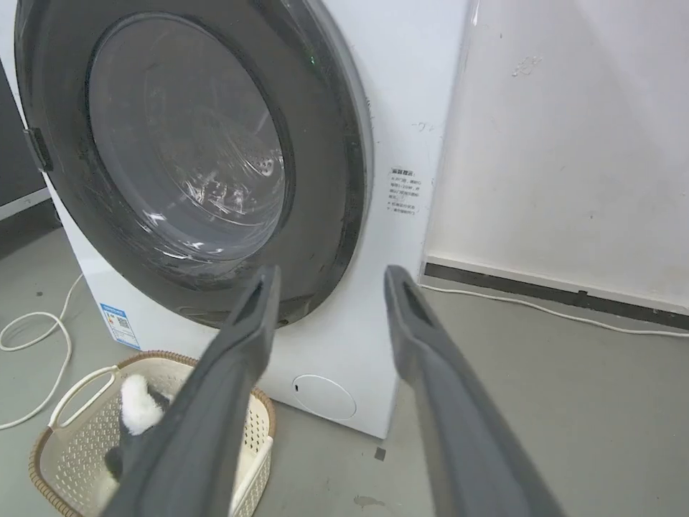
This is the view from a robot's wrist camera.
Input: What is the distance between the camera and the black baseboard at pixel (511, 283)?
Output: 95.6 cm.
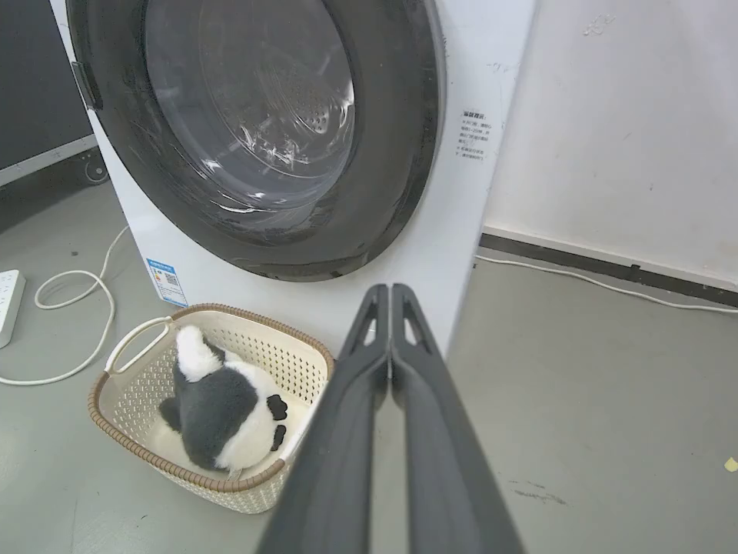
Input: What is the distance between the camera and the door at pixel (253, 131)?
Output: 52.7 cm.
